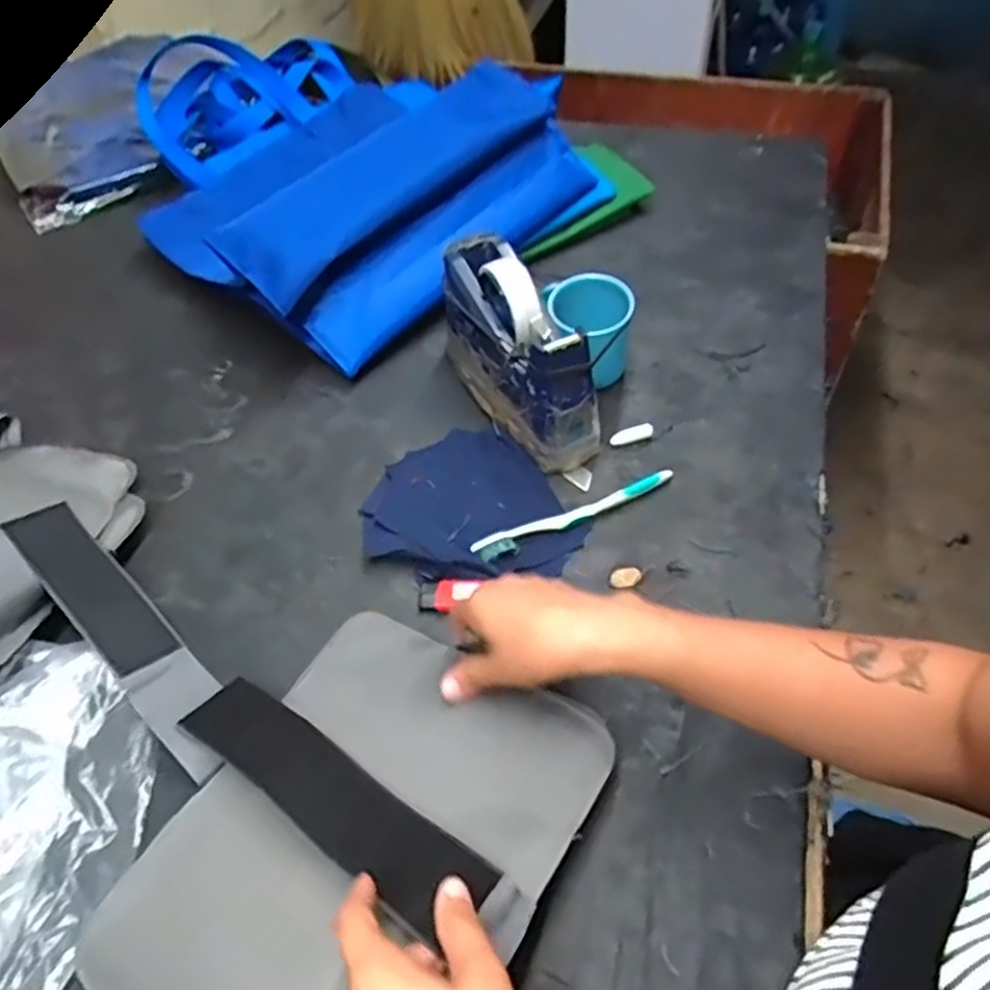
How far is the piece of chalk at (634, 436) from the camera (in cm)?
63.0
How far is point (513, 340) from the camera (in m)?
0.594
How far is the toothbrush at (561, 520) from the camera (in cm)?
57.8
